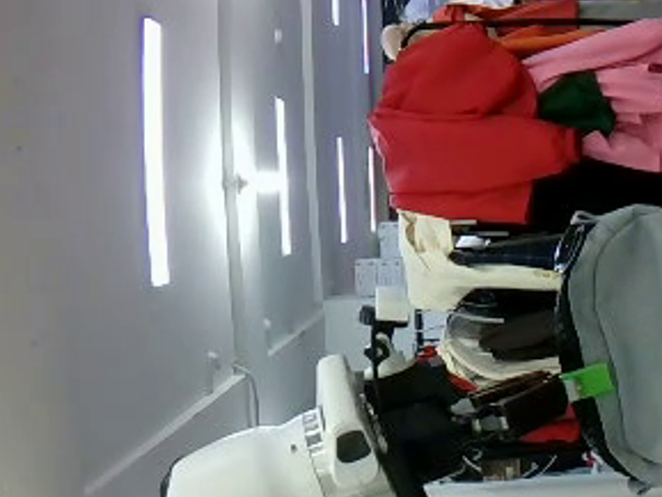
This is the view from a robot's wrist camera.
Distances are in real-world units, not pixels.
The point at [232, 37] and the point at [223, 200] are 0.86 metres apart.
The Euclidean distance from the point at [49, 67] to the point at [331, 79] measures 3.69 metres.
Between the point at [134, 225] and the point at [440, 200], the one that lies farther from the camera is the point at [134, 225].
